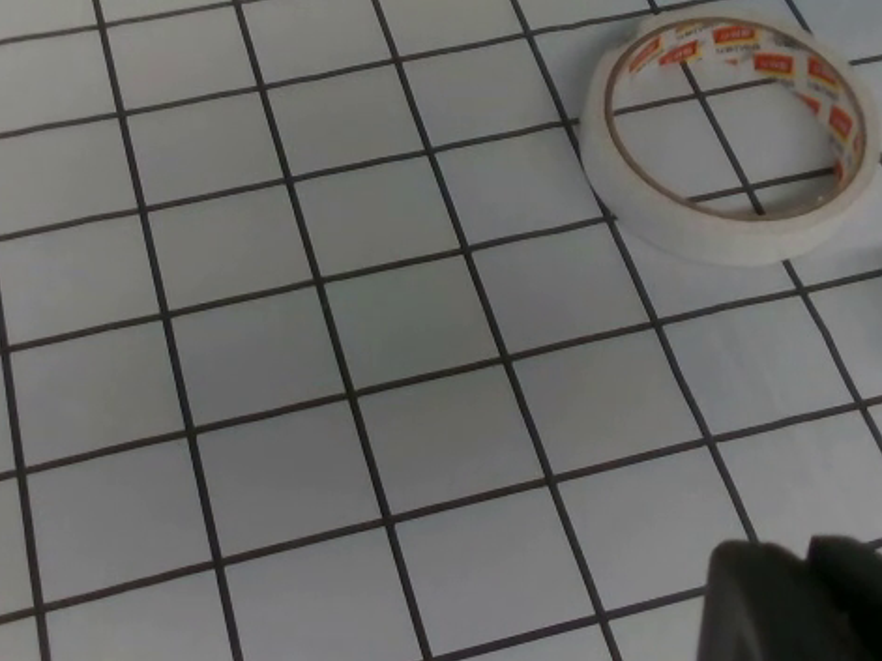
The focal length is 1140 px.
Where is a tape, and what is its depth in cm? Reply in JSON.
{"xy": [766, 49], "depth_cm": 41.2}
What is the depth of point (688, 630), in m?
0.324
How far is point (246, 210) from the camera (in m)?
0.391
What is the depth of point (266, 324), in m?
0.368
